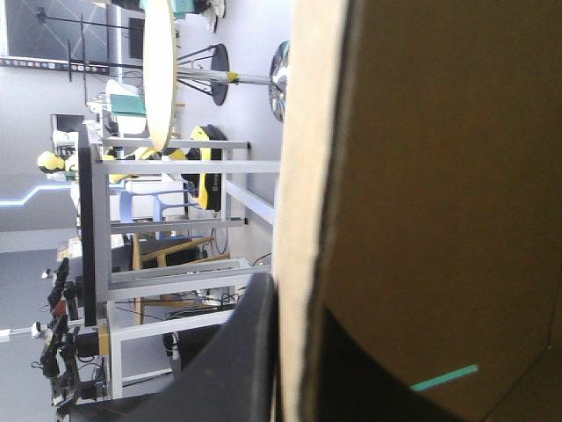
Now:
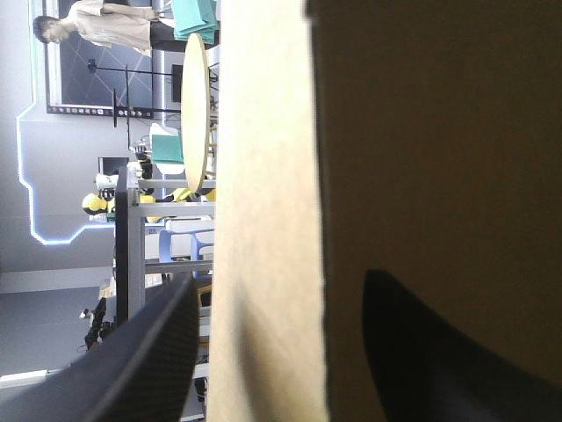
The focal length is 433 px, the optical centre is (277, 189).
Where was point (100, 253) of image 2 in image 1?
[56, 215]
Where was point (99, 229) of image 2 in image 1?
[54, 190]
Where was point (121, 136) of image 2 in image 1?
[75, 93]
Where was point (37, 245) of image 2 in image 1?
out of view
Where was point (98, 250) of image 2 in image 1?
[54, 211]
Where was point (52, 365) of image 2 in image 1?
[15, 324]
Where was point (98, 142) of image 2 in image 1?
[51, 99]
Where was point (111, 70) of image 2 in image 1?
[62, 21]
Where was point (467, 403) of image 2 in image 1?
on the gripper
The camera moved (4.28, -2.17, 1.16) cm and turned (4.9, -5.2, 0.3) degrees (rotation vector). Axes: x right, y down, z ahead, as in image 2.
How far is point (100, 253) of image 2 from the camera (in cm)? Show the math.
Same point in image 1: (56, 215)
Lens distortion: small
Without the rotation = (56, 215) rotated by (-4.9, 5.2, -0.3) degrees = (102, 252)
Disparity in x = 102 − 100 = 2 px, too small to triangulate
Depth by eye ≈ 599.5 cm
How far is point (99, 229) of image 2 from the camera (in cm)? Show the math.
Same point in image 1: (54, 190)
Lens distortion: small
Without the rotation = (54, 190) rotated by (-4.9, 5.2, -0.3) degrees = (101, 227)
Disparity in x = 101 − 99 = 2 px, too small to triangulate
Depth by eye ≈ 597.0 cm
